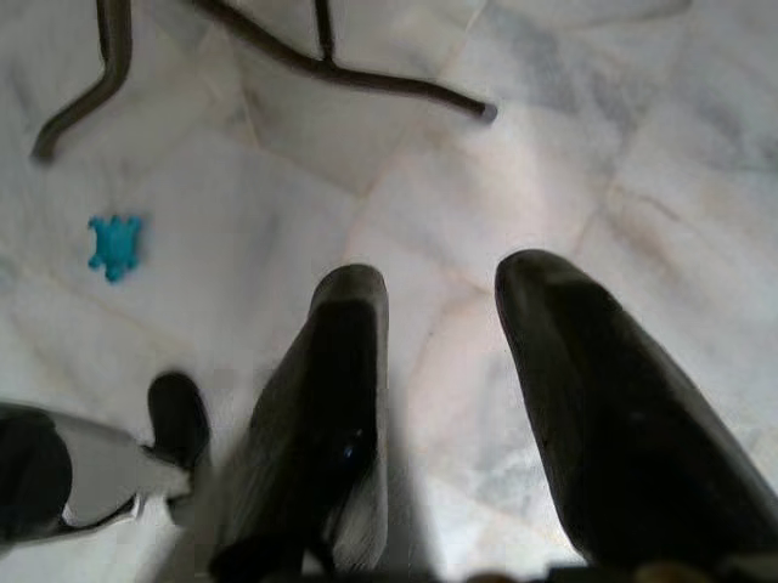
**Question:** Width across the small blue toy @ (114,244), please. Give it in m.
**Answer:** 0.058

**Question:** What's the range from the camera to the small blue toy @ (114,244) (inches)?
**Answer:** 25.6

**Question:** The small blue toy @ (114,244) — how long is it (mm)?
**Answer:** 90

